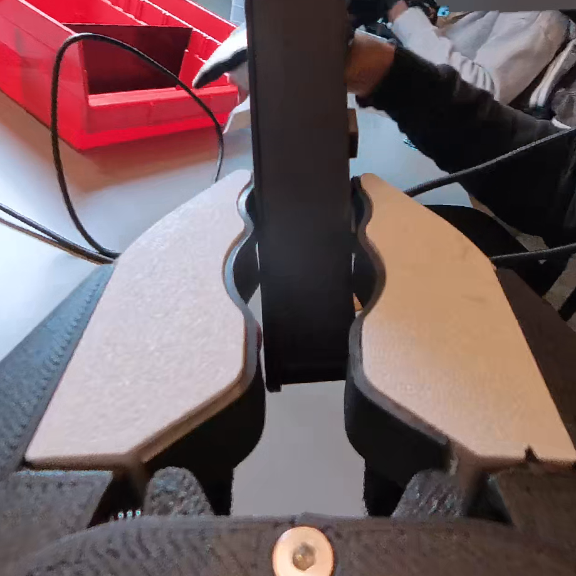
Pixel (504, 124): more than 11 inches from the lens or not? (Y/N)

Y.

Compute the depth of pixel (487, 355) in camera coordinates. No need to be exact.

3 inches.

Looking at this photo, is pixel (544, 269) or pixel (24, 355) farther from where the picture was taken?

Pixel (544, 269).

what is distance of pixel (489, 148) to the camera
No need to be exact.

18 inches.

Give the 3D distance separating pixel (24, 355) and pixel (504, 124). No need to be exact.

19 inches.

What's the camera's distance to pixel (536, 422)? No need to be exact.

3 inches.

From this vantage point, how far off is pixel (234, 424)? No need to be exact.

3 inches.

